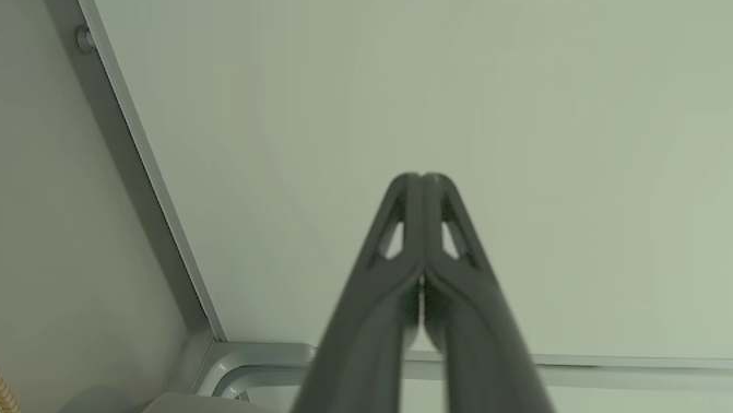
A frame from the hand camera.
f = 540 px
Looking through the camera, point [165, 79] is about 0.663 metres away.
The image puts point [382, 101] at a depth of 0.637 metres.
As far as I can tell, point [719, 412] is 0.900 metres from the camera.
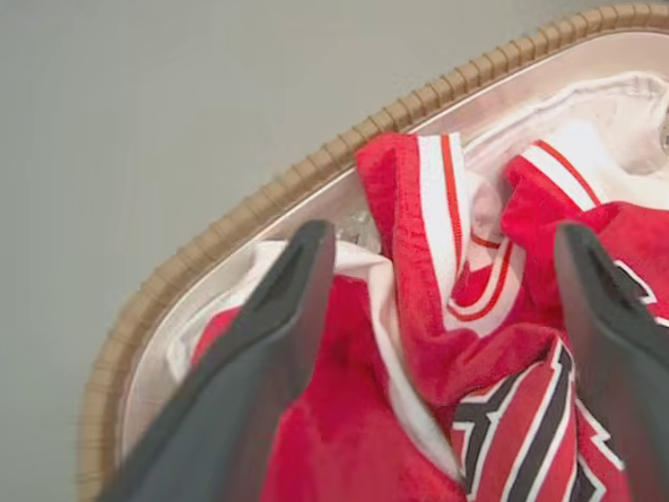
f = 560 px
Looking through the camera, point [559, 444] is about 0.153 metres away.
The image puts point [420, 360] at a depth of 0.183 metres.
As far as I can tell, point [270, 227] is 0.196 metres from the camera.
